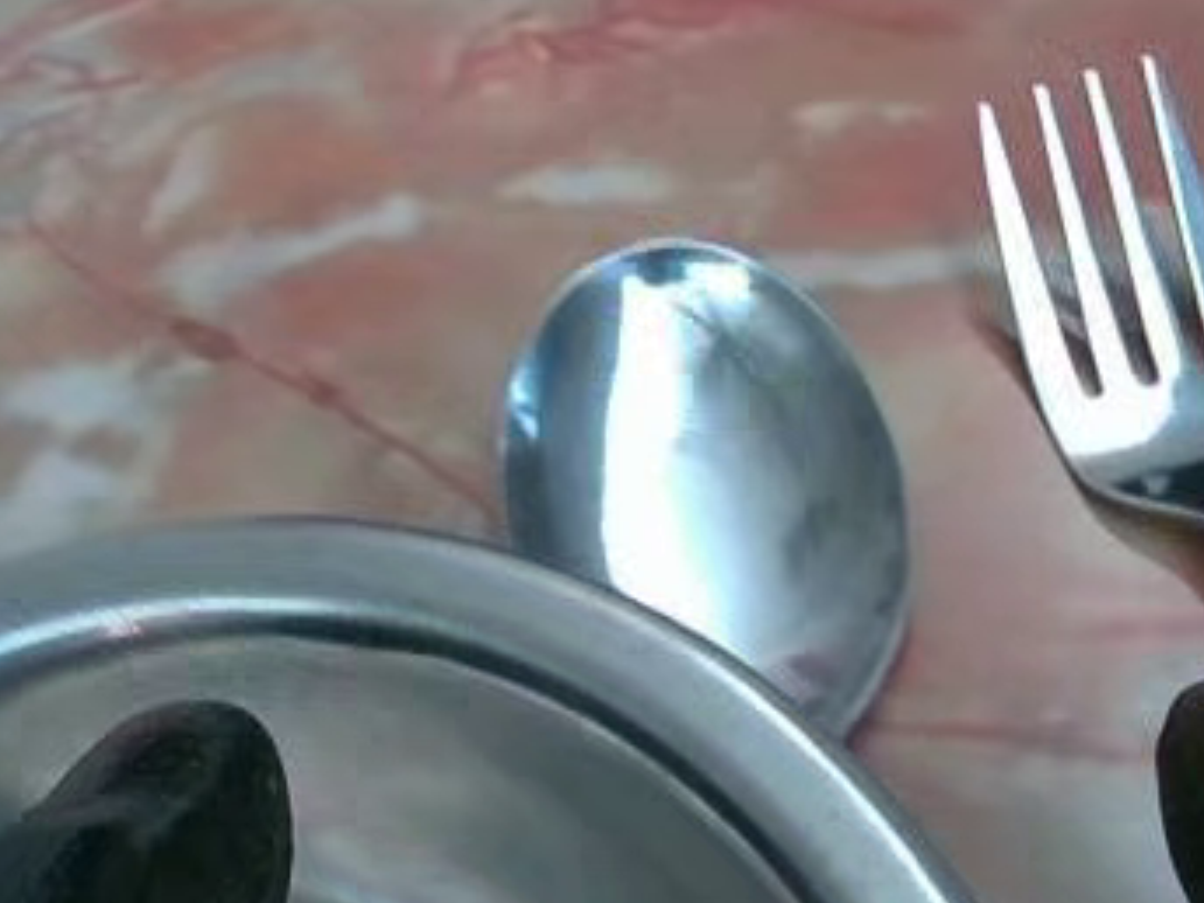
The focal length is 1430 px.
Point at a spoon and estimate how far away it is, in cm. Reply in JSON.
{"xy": [701, 460], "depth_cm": 13.6}
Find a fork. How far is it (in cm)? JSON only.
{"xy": [1184, 442], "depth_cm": 14.5}
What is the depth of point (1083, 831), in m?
0.129
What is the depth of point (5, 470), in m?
0.183
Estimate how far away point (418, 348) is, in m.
0.179
